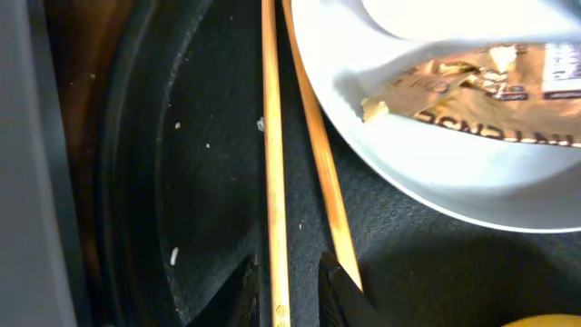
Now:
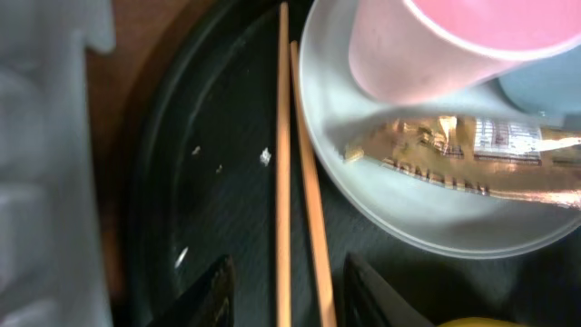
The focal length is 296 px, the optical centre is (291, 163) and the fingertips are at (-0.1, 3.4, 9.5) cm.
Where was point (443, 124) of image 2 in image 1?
[496, 58]
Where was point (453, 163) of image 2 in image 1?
[513, 108]
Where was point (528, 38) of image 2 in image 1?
out of view
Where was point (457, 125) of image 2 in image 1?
[517, 57]
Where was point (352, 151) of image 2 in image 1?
[373, 106]
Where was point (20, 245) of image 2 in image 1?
out of view
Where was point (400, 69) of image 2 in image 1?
out of view
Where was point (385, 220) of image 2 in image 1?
[422, 190]
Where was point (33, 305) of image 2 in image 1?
out of view
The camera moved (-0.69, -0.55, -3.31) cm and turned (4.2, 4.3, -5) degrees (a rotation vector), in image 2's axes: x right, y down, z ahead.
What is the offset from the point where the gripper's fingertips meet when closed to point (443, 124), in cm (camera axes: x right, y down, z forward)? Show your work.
In image 1: (496, 58)
Lens distortion: small
Without the rotation = (496, 58) rotated by (-4.2, -4.3, 5) degrees = (468, 102)
Shift in x = 468 - 443 = 25 px
Pixels from centre = 468 - 291 = 177 px
Depth = (focal length * move right - pixels from centre * move ahead) / shift = (296 * (-0.69) - 177 * (-3.31)) / 25 = (-204.24 - (-585.87)) / 25 = 381.63 / 25 = 15.3 cm
Right of the camera = (x - centre x) * depth / focal length = (443 - 291) * 15.3 / 296 = 7.9 cm
Down from the camera = (y - centre y) * depth / focal length = (124 - 163) * 15.3 / 296 = -2.0 cm
Offset = (right, down, depth) - fingertips = (7.9, -2.0, 15.3) - (-0.1, 3.4, 9.5) = (8.0, -5.4, 5.8) cm
Between the fingers? no
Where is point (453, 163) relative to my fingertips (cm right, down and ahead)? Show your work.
In image 1: (513, 108)
Lens distortion: small
Without the rotation = (513, 108) rotated by (-4.2, -4.3, 5) degrees = (481, 150)
Shift in x = 481 - 453 = 28 px
Pixels from centre = 481 - 291 = 190 px
Depth = (focal length * move right - pixels from centre * move ahead) / shift = (296 * (-0.69) - 190 * (-3.31)) / 28 = (-204.24 - (-628.9)) / 28 = 424.66 / 28 = 15.2 cm
Right of the camera = (x - centre x) * depth / focal length = (453 - 291) * 15.2 / 296 = 8.3 cm
Down from the camera = (y - centre y) * depth / focal length = (163 - 163) * 15.2 / 296 = 0.0 cm
Offset = (right, down, depth) - fingertips = (8.3, 0.0, 15.2) - (-0.1, 3.4, 9.5) = (8.4, -3.4, 5.7) cm
Between the fingers? no
